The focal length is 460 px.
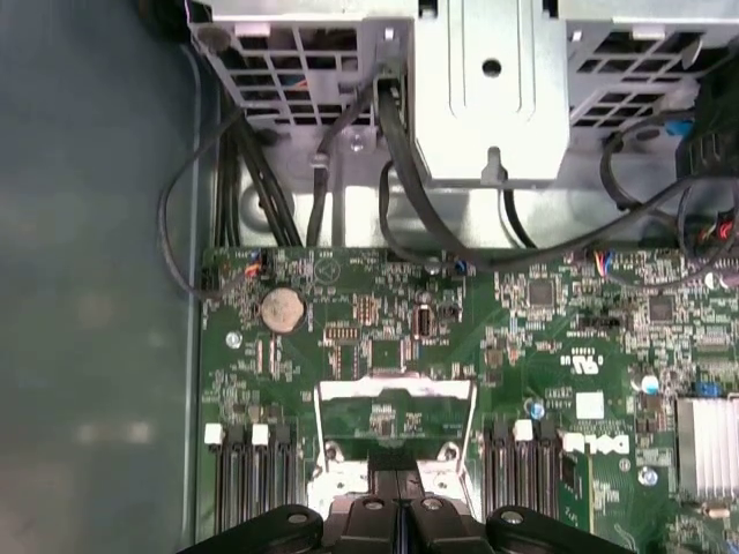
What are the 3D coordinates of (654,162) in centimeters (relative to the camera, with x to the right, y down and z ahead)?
(15.0, -6.3, 23.8)

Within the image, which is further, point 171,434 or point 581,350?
point 581,350

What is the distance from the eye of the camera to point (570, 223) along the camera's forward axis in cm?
23.5

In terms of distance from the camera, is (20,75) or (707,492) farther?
(707,492)

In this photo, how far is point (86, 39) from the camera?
0.450ft

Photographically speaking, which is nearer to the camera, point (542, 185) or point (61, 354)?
point (61, 354)

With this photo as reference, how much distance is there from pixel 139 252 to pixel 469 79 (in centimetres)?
12.9

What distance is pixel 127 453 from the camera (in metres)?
0.157

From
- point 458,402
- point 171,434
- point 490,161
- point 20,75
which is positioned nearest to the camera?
point 20,75

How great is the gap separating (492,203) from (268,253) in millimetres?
116

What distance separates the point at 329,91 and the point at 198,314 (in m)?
0.118

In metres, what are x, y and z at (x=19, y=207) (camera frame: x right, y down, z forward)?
(-0.085, -0.018, 0.111)

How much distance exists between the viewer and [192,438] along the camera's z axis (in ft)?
0.691

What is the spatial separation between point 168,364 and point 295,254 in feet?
0.244

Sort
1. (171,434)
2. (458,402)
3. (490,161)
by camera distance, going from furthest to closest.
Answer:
(458,402)
(171,434)
(490,161)

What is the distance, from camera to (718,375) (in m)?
0.216

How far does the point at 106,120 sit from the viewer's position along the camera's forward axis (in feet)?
0.483

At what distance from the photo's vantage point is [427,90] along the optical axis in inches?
5.60

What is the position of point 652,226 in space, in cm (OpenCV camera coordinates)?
(14.7, -2.8, 23.4)

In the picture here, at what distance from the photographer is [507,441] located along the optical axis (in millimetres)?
201

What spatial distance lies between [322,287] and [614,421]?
15.2cm

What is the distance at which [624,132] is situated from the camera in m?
0.212

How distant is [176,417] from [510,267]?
0.533 feet
